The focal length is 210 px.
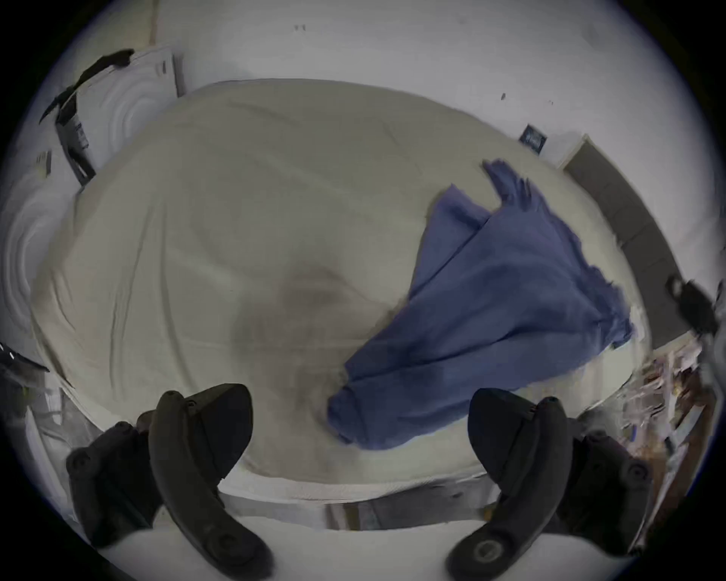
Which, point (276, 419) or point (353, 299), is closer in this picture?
point (276, 419)

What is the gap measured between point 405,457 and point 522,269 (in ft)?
0.85

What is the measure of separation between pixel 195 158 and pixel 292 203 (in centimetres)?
20.8

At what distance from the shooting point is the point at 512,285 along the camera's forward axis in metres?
0.22

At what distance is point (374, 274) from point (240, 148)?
0.28m

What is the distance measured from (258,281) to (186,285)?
2.94 inches

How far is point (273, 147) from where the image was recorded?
24.9 cm

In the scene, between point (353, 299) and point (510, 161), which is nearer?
point (353, 299)

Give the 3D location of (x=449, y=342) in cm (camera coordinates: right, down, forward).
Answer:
(7.7, 4.6, 18.0)

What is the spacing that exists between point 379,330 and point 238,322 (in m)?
0.12

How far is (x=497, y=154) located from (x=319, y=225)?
59.6 cm

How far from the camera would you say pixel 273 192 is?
0.698ft

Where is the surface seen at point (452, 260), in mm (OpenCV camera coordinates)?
(96, -34, 220)

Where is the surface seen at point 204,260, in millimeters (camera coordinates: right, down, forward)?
(-150, -29, 166)

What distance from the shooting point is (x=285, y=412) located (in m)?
0.14

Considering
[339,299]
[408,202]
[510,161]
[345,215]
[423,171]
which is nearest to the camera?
[339,299]

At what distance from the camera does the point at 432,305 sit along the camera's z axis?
192mm

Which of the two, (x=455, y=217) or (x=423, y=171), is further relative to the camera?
(x=423, y=171)

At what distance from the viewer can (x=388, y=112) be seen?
0.40 metres

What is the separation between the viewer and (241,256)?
17.5cm

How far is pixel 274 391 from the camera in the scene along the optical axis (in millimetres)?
139

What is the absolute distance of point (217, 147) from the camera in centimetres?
23.4

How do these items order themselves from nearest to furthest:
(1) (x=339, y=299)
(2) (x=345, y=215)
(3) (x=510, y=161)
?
(1) (x=339, y=299) → (2) (x=345, y=215) → (3) (x=510, y=161)
